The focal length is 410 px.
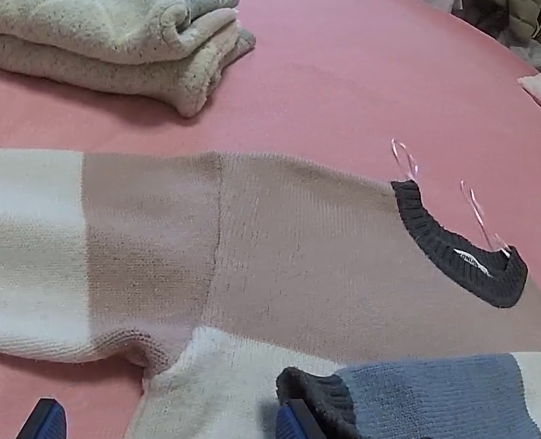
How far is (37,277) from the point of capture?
0.571ft

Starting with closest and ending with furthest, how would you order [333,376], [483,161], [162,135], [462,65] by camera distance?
[333,376], [162,135], [483,161], [462,65]

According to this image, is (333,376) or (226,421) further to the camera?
(333,376)

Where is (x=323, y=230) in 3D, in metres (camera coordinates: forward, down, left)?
(0.272, 0.007, -0.035)

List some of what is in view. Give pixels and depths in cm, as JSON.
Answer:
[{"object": "pink bed", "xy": [333, 75], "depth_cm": 46.2}, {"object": "colour-block sweater", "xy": [300, 252], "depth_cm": 25.0}]

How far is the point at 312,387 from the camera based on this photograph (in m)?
0.161

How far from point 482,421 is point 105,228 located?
0.842ft

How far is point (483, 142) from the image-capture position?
1.731 feet

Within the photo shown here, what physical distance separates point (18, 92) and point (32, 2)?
0.264 feet

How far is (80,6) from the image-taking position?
0.273 meters

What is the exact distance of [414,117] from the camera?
47.3 centimetres

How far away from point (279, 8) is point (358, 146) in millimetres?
329

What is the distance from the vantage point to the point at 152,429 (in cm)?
15.0

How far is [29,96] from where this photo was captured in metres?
0.280

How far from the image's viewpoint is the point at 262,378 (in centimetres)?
18.6

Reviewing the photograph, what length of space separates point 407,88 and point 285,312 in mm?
435

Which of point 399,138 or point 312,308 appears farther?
point 399,138

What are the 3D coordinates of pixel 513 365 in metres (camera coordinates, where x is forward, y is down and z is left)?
(0.245, 0.090, -0.184)
